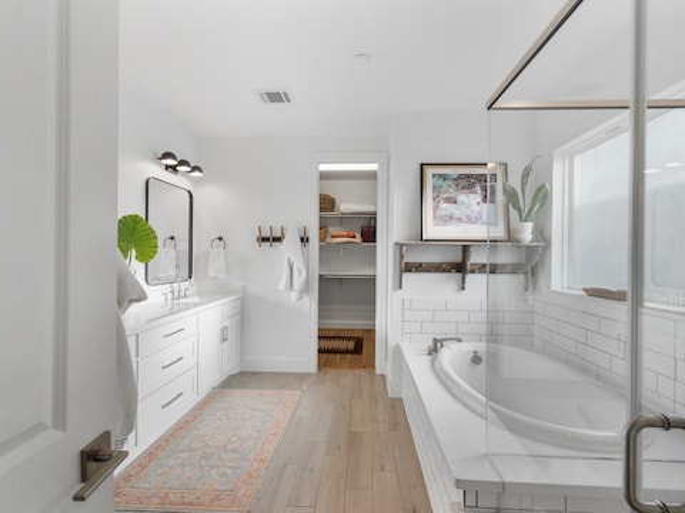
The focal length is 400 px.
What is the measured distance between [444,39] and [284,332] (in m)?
2.94

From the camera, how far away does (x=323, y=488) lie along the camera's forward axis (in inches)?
81.7

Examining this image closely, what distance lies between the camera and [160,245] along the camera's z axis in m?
3.46

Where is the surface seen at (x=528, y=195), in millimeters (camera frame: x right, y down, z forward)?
(575, -187, 1227)

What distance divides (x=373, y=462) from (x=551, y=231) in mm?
1812

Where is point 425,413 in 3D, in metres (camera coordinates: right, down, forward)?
(0.41, 0.76, 1.95)

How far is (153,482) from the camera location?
2.15 meters

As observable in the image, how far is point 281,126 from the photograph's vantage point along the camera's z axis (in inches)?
149

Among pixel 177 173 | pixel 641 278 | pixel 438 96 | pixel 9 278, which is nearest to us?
pixel 9 278

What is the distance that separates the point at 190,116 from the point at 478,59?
2423 mm

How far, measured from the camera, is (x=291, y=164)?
4.09 m

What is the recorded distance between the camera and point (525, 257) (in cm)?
124

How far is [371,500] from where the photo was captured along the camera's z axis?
197cm

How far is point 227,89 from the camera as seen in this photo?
298 centimetres

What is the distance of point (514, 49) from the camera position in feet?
7.70

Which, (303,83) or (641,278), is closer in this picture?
(641,278)

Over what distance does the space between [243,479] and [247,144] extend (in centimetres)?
307

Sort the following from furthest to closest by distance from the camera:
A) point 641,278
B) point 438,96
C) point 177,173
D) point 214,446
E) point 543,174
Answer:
point 177,173
point 438,96
point 214,446
point 543,174
point 641,278

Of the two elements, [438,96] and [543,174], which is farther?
[438,96]

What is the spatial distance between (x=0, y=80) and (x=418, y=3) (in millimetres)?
1897

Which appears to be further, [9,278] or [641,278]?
[641,278]

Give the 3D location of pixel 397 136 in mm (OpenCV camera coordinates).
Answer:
(471, -1025, 3417)

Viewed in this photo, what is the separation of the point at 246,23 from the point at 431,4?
3.13 ft
